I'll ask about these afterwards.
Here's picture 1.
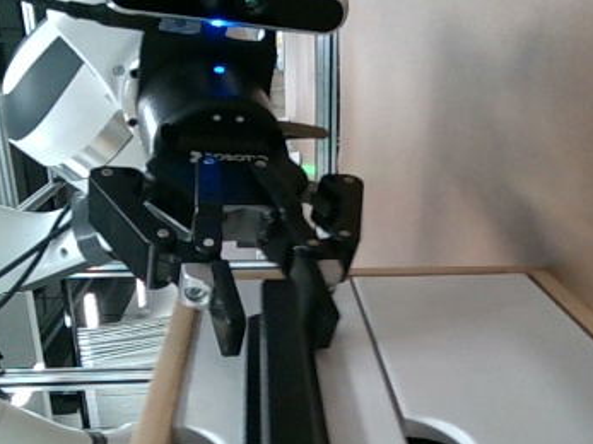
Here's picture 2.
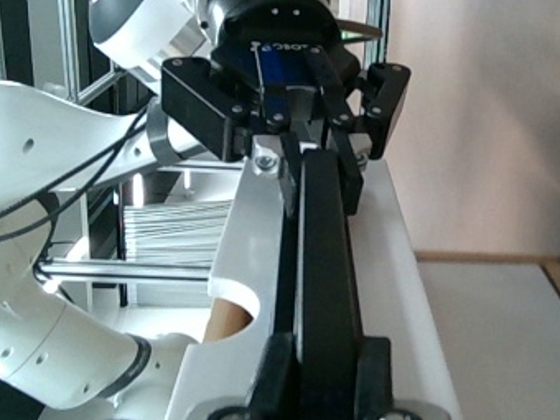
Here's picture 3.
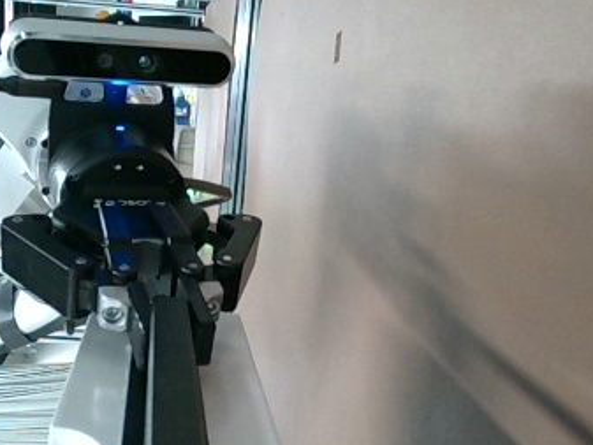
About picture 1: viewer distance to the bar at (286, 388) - 18.7 centimetres
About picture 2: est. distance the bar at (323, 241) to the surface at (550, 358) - 17.3 centimetres
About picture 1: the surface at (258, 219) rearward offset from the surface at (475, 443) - 9.6 centimetres
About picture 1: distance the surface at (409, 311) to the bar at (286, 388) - 13.1 centimetres
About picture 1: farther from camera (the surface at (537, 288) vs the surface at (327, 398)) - the surface at (537, 288)
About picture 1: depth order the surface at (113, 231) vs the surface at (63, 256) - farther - the surface at (63, 256)
